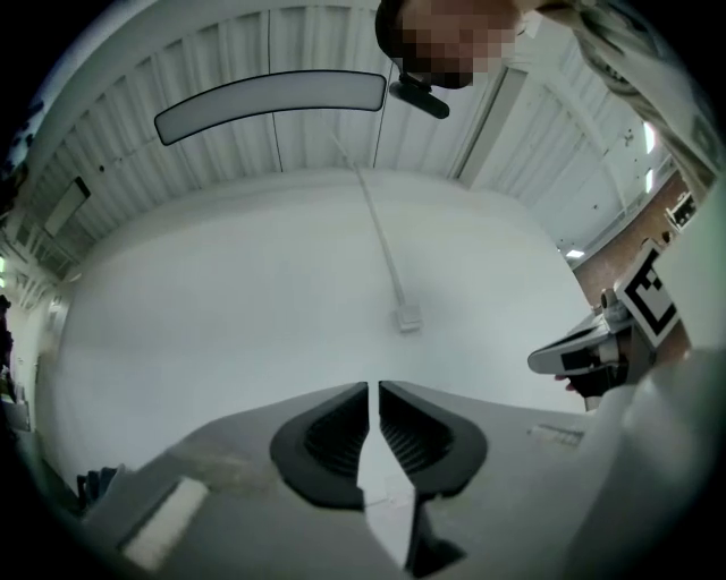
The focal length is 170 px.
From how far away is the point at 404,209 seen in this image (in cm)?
92.7

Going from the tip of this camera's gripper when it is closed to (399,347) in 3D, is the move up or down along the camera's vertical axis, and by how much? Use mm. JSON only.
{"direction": "down", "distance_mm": 134}

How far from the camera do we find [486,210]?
1121 mm

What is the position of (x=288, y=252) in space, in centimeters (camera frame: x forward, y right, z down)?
(68.1, -33.2, -17.4)

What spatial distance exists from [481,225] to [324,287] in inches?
42.94

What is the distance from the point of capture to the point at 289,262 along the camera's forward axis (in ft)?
2.161

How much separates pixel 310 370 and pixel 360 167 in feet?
4.483

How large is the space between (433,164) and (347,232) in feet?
3.663

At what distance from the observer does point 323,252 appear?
70.3 centimetres

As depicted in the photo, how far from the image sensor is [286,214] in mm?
788

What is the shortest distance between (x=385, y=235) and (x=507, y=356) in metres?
0.790

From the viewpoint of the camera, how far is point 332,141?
36.63 inches

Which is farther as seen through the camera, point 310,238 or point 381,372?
point 310,238

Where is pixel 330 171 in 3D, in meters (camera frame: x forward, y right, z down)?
(1.044, -0.254, -0.856)

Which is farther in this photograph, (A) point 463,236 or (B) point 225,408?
(A) point 463,236

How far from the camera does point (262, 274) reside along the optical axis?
2.025ft

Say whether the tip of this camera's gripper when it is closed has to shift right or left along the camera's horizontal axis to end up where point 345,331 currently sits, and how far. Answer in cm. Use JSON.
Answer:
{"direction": "left", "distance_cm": 8.0}

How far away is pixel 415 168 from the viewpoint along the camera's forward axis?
47.92 inches

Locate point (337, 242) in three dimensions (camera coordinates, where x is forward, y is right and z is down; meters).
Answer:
(0.736, -0.130, -0.221)

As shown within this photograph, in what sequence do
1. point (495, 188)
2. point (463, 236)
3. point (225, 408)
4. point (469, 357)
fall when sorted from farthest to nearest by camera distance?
point (495, 188) > point (463, 236) > point (469, 357) > point (225, 408)

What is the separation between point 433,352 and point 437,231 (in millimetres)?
649

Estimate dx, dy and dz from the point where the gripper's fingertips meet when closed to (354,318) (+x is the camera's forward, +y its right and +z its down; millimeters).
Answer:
(479, -51, 38)

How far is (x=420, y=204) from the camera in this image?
3.207ft

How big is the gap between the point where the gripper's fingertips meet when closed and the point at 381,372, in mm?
457

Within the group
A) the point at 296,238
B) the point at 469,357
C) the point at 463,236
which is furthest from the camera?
the point at 463,236

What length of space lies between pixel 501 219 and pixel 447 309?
3.652 ft
